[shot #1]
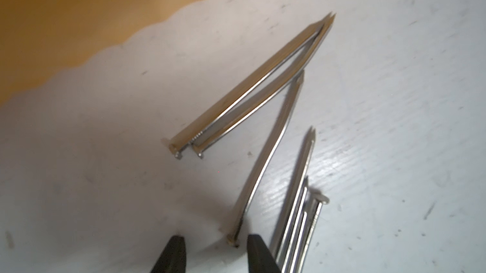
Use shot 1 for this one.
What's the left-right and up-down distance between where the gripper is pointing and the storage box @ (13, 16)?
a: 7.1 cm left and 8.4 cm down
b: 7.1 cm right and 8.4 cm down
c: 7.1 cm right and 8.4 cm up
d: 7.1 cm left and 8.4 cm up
d
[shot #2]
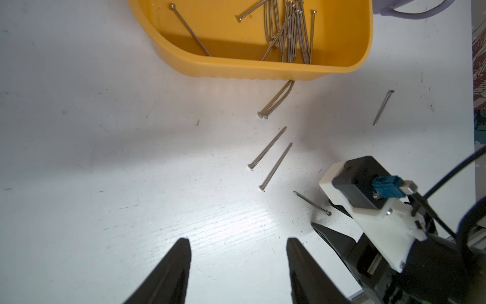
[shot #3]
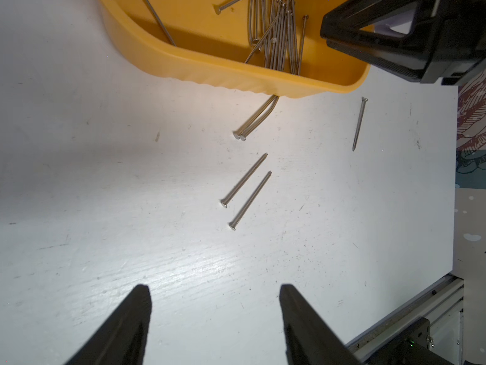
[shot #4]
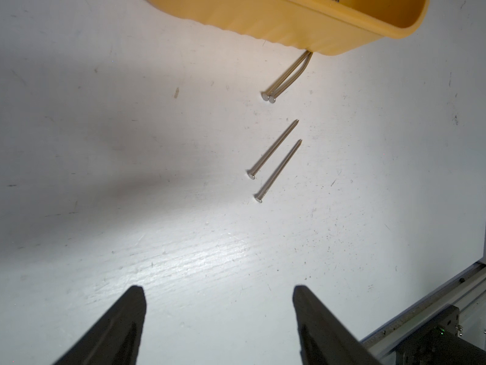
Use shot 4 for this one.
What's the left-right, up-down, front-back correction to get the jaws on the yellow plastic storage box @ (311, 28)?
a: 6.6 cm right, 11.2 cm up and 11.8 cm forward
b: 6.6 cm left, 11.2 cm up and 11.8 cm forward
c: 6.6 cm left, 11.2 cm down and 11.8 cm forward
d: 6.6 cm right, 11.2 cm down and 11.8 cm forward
a
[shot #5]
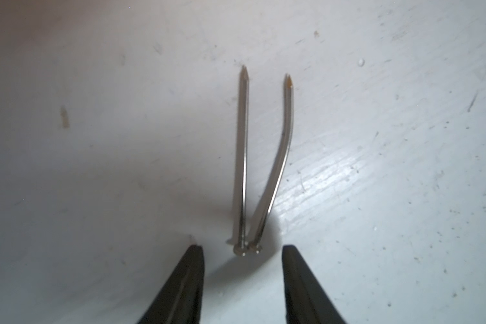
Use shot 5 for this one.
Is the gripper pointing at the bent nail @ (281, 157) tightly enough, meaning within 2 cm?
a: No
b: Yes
a
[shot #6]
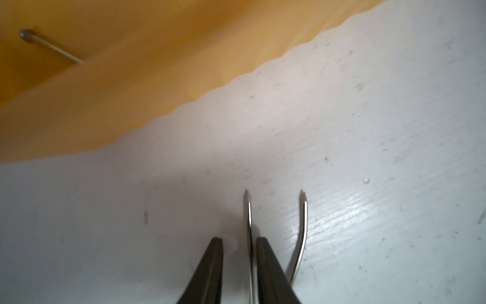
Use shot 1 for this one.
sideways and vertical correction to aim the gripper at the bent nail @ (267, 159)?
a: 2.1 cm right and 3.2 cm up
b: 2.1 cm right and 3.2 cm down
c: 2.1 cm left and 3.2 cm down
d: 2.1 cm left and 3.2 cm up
a
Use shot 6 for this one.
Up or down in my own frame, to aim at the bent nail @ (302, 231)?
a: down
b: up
b
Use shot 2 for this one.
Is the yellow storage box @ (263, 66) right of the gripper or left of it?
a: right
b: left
a
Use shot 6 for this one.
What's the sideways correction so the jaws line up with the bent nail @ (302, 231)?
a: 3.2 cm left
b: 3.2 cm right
b
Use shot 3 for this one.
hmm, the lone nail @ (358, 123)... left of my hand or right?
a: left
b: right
b
